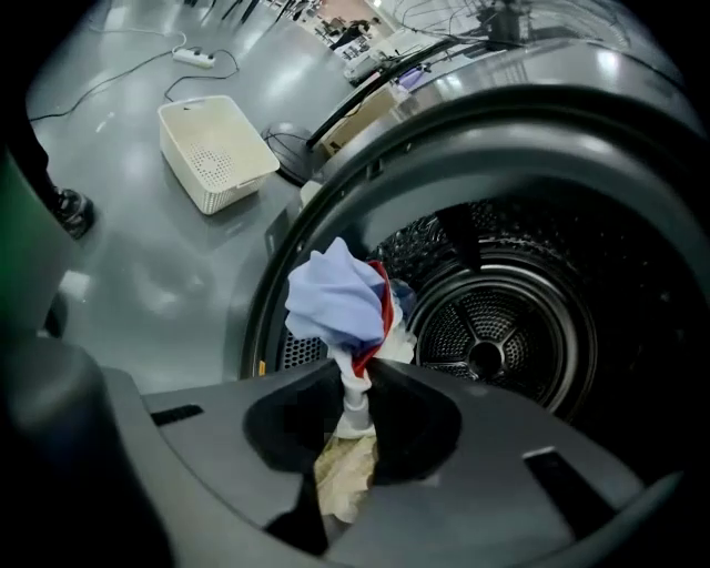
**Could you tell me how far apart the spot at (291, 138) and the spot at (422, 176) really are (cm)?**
approx. 81.9 cm

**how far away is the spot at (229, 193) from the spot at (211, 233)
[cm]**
approx. 12.0 cm

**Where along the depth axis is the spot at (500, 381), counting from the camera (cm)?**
approx. 32.6 cm

